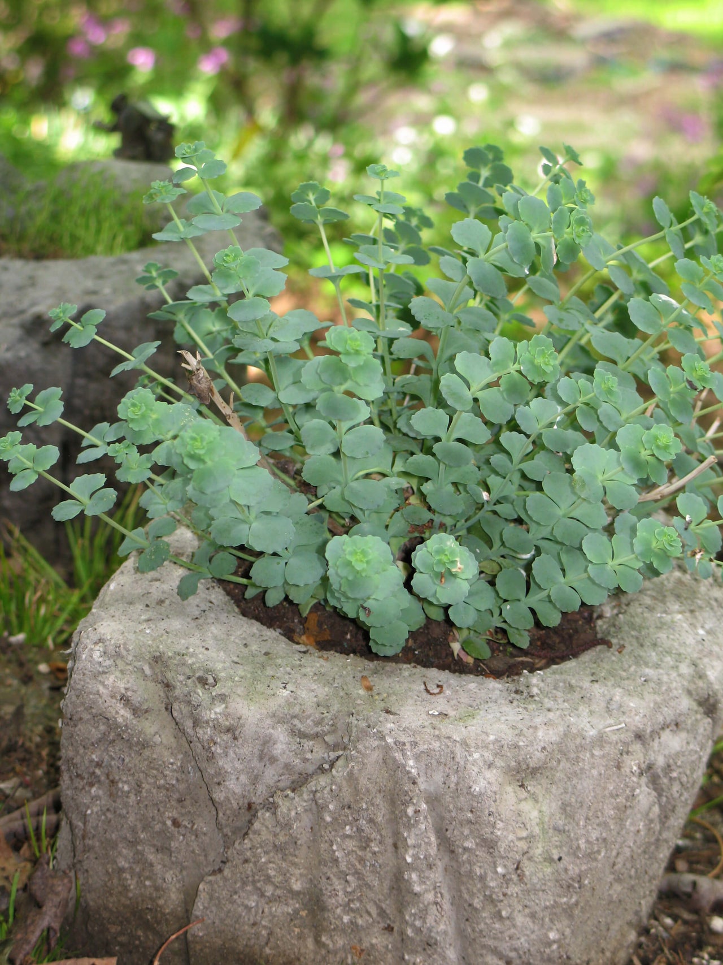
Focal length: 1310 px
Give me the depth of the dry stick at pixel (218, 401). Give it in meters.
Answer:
0.835 m
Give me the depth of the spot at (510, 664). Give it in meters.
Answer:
0.875 m
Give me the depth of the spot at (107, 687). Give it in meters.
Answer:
0.813 m
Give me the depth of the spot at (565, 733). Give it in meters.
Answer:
0.788 m
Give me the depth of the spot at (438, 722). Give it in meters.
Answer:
0.782 m
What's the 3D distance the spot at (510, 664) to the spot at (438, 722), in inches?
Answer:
4.3 in
